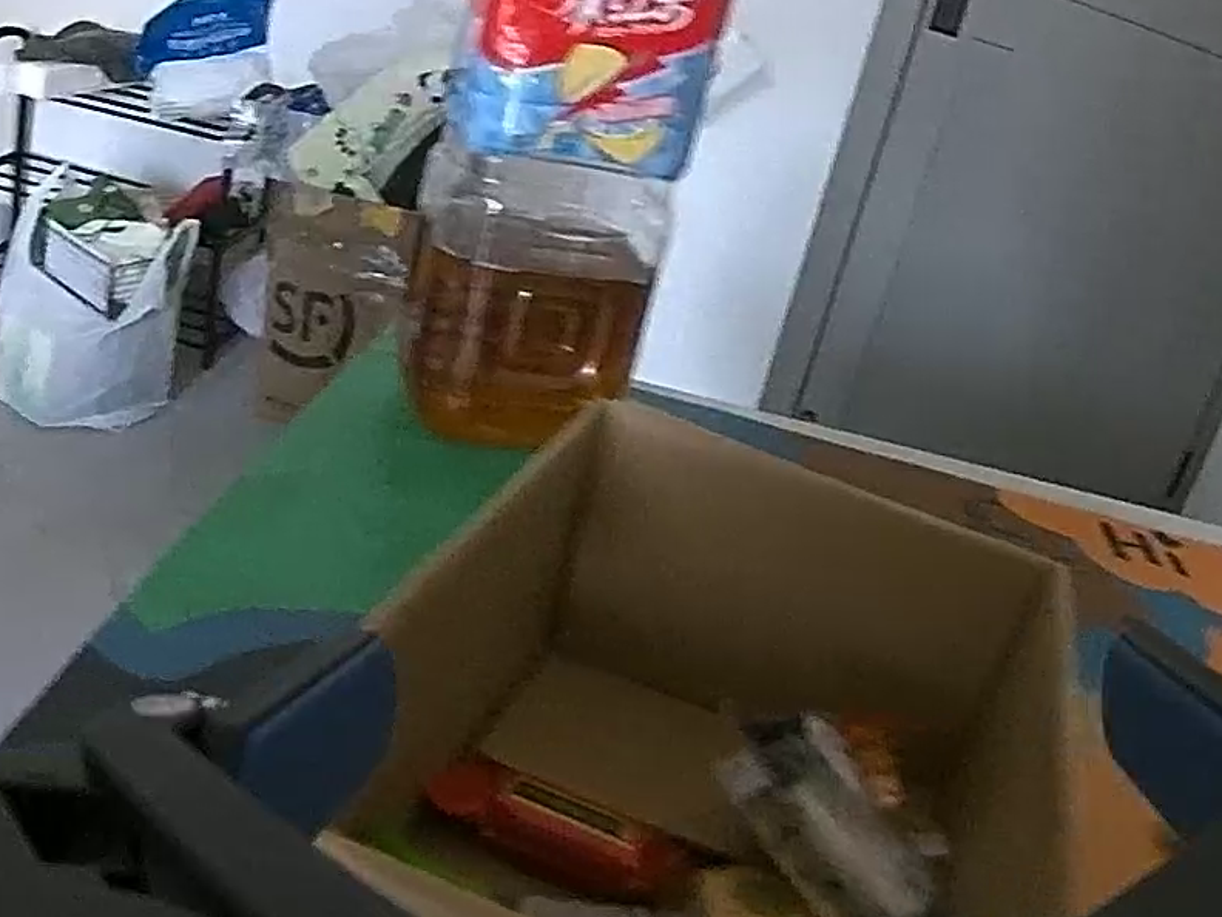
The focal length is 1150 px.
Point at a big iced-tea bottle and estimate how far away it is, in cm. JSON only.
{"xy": [599, 5], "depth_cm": 43.8}
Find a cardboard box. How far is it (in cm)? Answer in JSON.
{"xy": [659, 554], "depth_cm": 35.6}
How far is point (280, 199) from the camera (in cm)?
165.0
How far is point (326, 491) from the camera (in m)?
0.433
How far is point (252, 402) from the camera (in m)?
1.836
